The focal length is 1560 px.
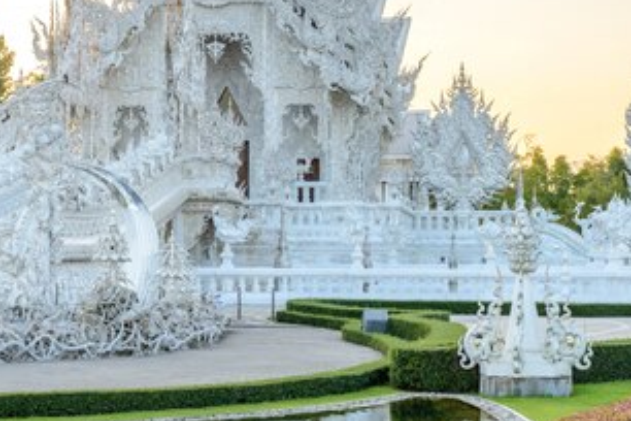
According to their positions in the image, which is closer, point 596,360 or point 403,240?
point 596,360

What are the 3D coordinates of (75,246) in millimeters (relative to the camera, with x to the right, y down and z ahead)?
(-3818, 581, 24639)

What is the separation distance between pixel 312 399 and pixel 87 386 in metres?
2.27

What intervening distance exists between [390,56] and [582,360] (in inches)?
881

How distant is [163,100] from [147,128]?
1.26 m

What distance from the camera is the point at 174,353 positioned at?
19.7 meters

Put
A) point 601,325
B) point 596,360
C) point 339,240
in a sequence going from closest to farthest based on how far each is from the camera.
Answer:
point 596,360 → point 601,325 → point 339,240

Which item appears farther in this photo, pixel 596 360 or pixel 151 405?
pixel 596 360

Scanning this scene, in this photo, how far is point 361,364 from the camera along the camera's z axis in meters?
17.3

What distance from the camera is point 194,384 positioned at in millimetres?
15043

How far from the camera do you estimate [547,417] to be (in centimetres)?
1429

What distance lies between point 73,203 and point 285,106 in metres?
11.2

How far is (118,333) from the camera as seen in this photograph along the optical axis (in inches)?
764

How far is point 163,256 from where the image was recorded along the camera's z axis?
22.5 meters

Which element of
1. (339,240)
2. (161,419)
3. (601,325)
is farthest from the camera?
(339,240)

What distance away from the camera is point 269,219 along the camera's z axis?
3502 centimetres

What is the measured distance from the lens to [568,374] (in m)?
16.1

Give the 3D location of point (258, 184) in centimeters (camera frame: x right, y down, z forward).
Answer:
(-132, -60, 3625)

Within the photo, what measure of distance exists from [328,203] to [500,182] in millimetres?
7393

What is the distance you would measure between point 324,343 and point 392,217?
48.0 feet

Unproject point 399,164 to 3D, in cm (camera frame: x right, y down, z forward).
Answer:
(217, -121, 4074)

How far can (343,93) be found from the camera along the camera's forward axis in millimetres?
36772

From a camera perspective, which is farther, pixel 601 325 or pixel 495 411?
pixel 601 325
